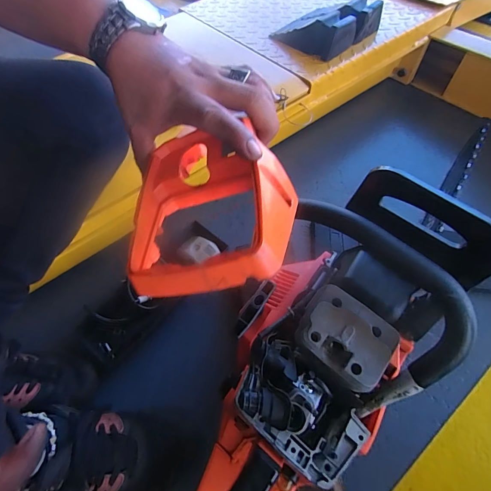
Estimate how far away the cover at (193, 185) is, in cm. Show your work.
Edges: (134, 213), (296, 213)
Real size ≈ 12.5 cm
Size in the image = 296 - 134 = 162 px
Focal length ≈ 320 px
Distance = focal length × real size / size in the image = 320 × 12.5 / 162 = 24.7 cm
